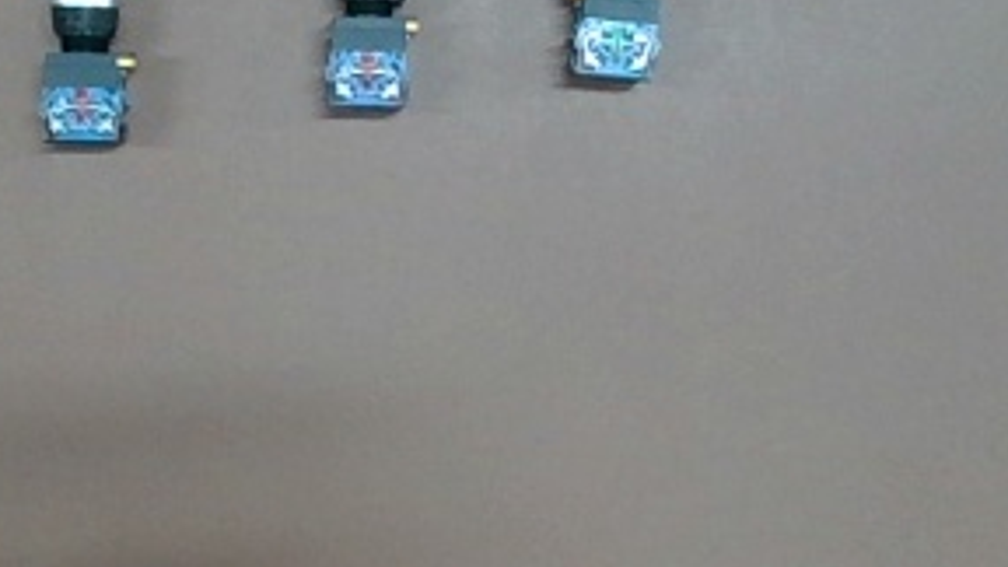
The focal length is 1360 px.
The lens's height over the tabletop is 62.9 cm.
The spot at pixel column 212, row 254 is 0.0 cm above the tabletop.
